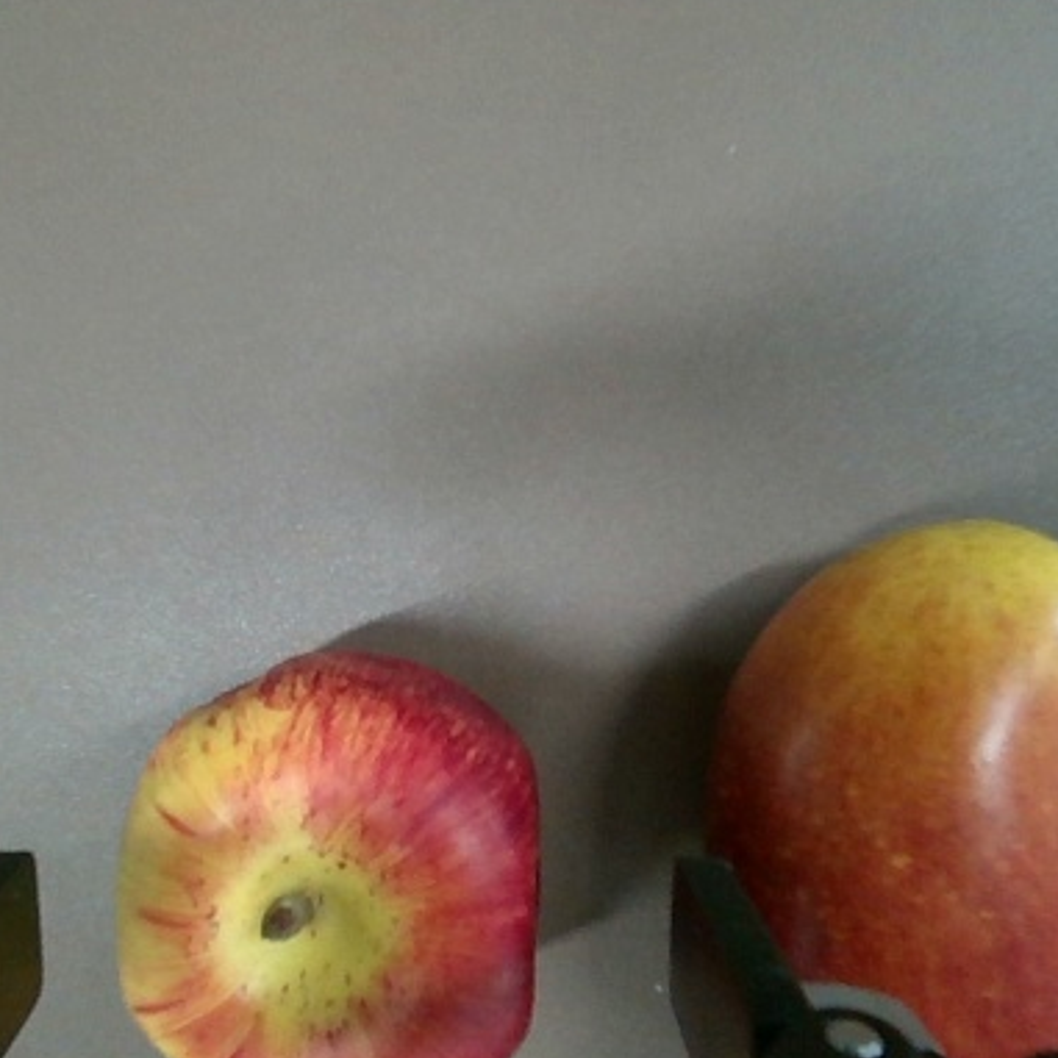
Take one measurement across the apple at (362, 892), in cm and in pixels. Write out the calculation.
Real span: about 6.1 cm
Edge pixels: (118, 892), (537, 892)
Span in the image = 537 - 118 = 419 px
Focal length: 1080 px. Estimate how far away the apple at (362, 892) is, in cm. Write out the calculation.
Depth = focal length * real span / span in the image = 1080 * 6.1 / 419 = 15.7 cm
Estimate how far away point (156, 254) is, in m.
0.220
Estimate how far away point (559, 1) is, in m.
0.211
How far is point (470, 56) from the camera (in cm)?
21.3
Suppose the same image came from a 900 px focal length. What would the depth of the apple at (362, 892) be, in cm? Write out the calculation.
Depth = focal length * real span / span in the image = 900 * 6.1 / 419 = 13.1 cm
